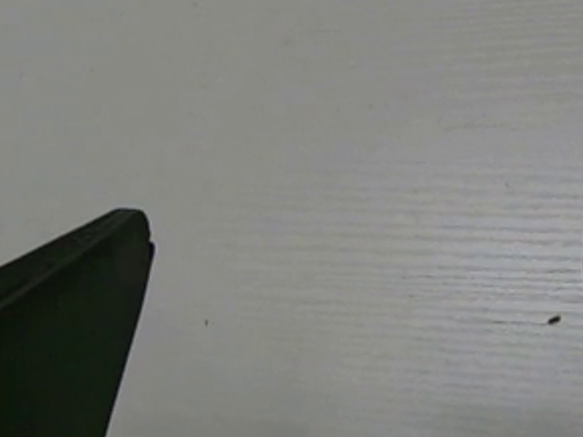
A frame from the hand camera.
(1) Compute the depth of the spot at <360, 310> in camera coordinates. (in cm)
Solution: 24.1 centimeters
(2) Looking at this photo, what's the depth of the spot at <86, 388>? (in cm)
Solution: 13.0 centimeters
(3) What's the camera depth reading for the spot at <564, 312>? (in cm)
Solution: 22.5 centimeters
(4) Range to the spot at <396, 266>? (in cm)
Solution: 24.2 centimeters
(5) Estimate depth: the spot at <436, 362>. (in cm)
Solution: 23.0 centimeters
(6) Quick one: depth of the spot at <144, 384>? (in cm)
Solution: 25.1 centimeters
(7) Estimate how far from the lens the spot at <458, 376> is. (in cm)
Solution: 22.7 centimeters
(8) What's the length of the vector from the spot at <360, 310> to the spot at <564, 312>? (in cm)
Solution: 6.0 centimeters
